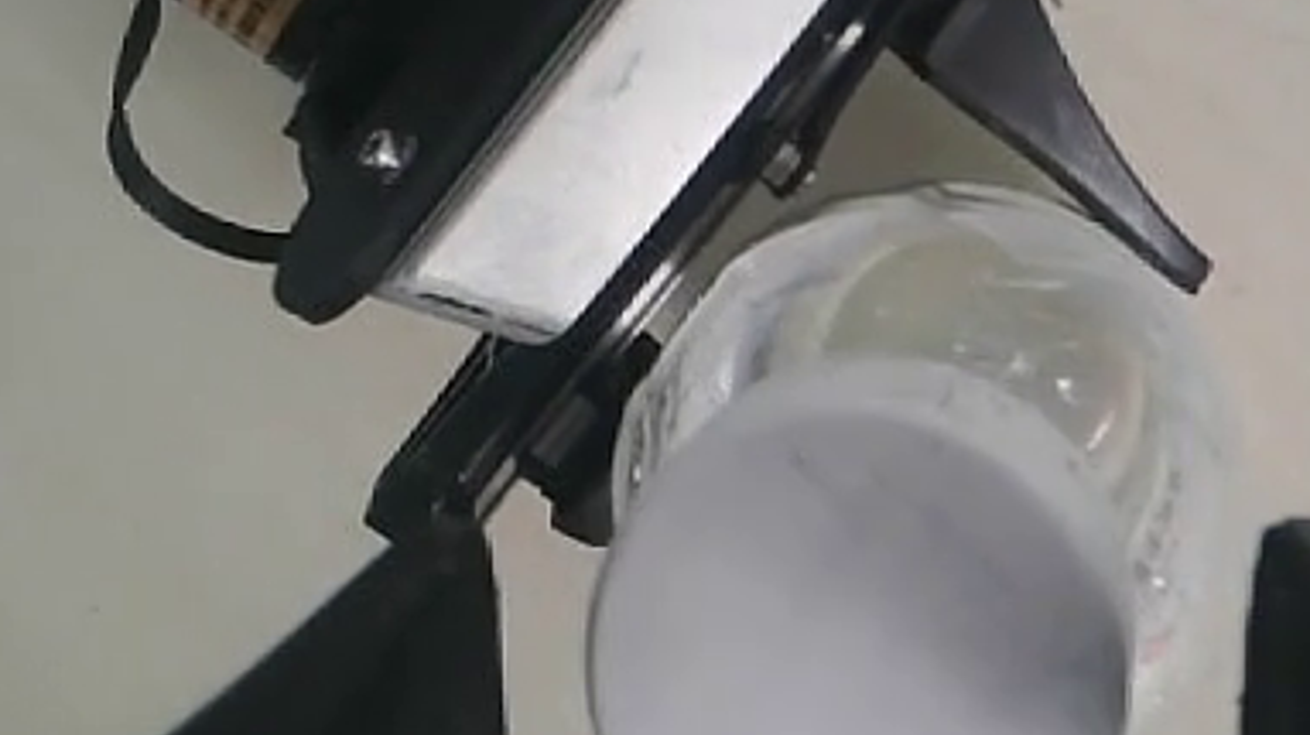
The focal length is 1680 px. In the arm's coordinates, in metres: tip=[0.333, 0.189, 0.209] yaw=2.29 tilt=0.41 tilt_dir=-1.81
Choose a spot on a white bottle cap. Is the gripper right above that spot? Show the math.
White bottle cap: pixel (860, 664)
Spot straight below the gripper: (883, 655)
Gap right in the image ≈ -0.001 m
Gap up in the image ≈ 0.001 m
Image right, in the arm's axes = (cos(yaw), sin(yaw)) = (cos(2.29), sin(2.29)) = (-0.659, 0.752)
Image up, in the arm's axes = (-sin(yaw), cos(yaw)) = (-0.752, -0.659)
Move = gap right · image right + gap up · image up = -0.001 · (-0.659, 0.752) + 0.001 · (-0.752, -0.659) = (0.000, -0.001) m
New position = tip + move = (0.333, 0.189) + (0.000, -0.001) = (0.333, 0.188) m
Distance to move = √(0.000² + (-0.001)²) = 0.001 m
Lined up (within 0.02 m)? 0.001 < 0.02, so yes
